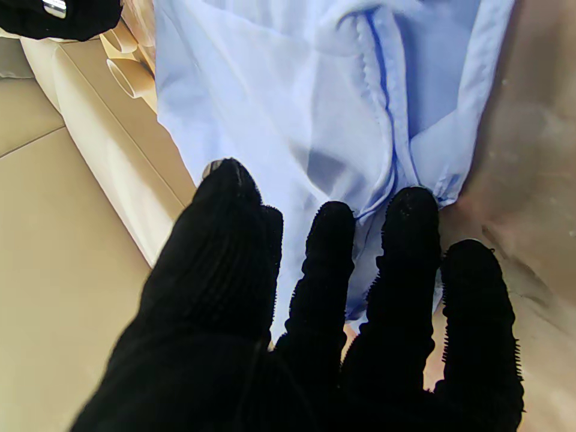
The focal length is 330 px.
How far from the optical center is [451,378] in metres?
0.099

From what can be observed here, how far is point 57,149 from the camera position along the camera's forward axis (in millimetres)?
503

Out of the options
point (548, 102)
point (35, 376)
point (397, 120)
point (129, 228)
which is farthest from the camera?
point (129, 228)

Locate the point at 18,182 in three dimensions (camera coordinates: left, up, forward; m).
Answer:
(0.395, 0.049, 0.460)

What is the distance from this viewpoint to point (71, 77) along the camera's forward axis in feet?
1.860

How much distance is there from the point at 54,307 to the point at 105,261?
75 mm

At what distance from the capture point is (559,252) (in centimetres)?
10.4

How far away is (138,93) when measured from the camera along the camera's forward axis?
599 mm

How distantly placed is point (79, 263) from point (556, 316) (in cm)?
46.5

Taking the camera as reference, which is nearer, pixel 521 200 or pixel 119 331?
pixel 521 200

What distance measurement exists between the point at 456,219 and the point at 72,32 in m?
0.338

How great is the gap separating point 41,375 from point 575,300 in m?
0.446

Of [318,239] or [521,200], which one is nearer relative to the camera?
[521,200]

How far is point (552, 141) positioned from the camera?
0.091m

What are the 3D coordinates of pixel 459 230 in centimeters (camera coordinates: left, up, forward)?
(-6.8, -0.6, 13.3)

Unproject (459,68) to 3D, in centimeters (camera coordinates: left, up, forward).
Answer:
(-5.1, 4.4, 9.9)

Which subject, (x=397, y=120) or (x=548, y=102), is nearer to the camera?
(x=548, y=102)

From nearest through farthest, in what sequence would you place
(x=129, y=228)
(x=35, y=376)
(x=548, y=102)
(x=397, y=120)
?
(x=548, y=102), (x=397, y=120), (x=35, y=376), (x=129, y=228)

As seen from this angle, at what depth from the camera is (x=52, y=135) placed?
1.691 feet

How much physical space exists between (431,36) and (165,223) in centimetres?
41.0

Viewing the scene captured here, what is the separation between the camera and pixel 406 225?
10.8 centimetres

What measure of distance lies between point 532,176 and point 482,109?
2.5cm

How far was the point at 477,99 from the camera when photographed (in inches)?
3.82
